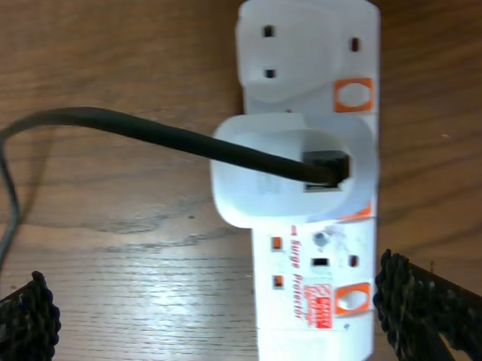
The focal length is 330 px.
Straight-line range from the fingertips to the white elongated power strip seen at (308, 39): 5.0 inches.
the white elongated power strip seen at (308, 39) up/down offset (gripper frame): Up: 2.7 inches.
